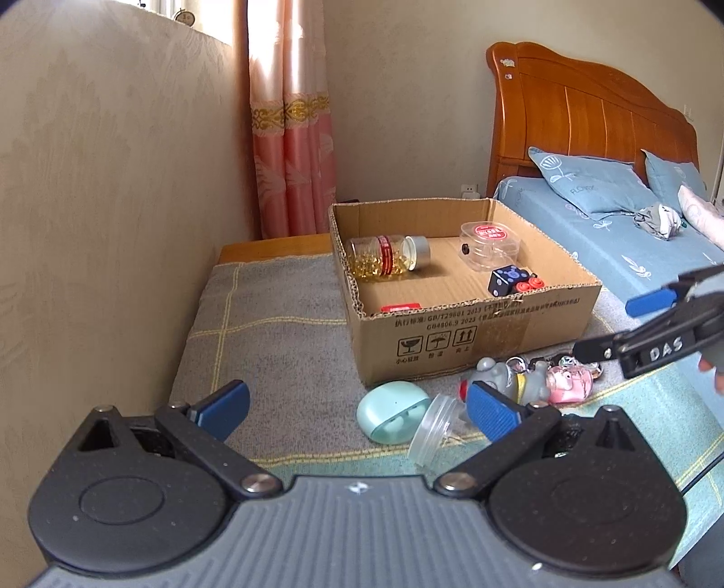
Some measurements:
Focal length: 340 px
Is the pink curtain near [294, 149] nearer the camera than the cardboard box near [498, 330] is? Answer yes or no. No
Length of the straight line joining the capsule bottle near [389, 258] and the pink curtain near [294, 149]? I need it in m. 0.456
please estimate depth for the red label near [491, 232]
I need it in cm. 41.0
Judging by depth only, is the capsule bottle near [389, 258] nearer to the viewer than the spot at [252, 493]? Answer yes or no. No
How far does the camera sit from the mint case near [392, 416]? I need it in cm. 23.9
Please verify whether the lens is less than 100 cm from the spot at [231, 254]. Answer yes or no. Yes
